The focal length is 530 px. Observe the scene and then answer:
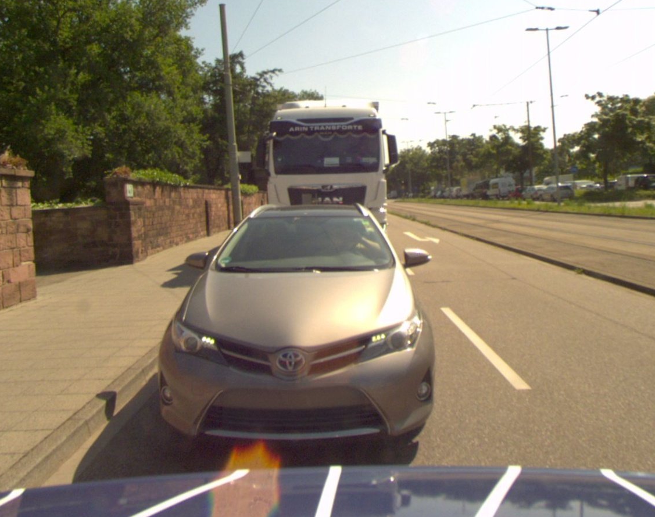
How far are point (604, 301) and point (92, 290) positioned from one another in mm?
8856

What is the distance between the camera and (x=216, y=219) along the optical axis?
2175 cm

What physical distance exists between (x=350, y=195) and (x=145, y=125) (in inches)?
850

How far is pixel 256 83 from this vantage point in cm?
3698

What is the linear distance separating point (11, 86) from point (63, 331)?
2896 centimetres

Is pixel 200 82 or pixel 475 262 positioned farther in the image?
pixel 200 82

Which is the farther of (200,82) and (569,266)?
(200,82)

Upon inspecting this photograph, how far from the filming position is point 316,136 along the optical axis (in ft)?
34.6

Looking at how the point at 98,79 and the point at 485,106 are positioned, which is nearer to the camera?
the point at 485,106

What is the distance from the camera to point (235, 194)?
24.4m

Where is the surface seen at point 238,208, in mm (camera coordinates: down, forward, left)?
(-2387, 24513, 4111)

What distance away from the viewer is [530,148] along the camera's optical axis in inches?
2376

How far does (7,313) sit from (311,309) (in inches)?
237

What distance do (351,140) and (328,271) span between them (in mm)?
6179

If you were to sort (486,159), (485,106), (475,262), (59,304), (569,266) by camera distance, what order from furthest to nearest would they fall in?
(486,159) > (485,106) > (475,262) > (569,266) > (59,304)

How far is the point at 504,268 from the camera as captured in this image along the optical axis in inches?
451

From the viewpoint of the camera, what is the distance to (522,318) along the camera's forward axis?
6.98 meters

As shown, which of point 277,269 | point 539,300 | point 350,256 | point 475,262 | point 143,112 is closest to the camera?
point 350,256

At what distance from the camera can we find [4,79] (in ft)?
81.1

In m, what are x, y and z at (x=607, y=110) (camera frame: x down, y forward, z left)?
(-12.43, 42.85, -23.44)

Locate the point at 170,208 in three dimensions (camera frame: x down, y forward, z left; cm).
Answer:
(-155, 1600, 473)

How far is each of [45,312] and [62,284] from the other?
3261 millimetres

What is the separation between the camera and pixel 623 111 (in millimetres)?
38350
